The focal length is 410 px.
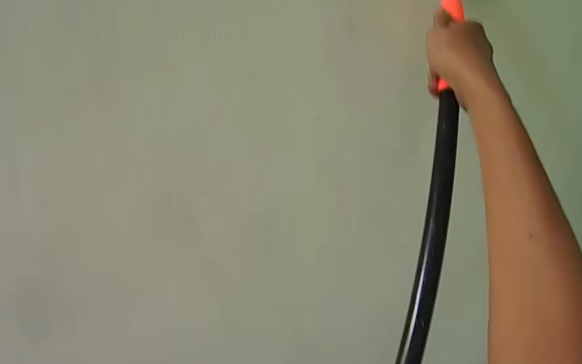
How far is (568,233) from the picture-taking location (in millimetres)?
238

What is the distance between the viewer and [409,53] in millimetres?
541

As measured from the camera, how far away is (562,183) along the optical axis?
0.546 metres

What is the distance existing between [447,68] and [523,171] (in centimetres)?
12.6

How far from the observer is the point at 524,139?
28.4cm

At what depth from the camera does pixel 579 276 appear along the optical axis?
22.0 cm

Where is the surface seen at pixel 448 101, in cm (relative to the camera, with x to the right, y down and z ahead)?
(15.3, -8.2, 37.4)

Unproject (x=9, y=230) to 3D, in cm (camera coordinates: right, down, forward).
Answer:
(-46.9, 6.4, 56.3)

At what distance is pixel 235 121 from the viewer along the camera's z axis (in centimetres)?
55.6

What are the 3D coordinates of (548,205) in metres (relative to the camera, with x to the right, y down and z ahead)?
(0.185, 0.009, 0.252)

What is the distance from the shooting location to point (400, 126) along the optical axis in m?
0.571

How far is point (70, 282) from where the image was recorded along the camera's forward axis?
60.6 cm

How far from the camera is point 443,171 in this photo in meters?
0.350
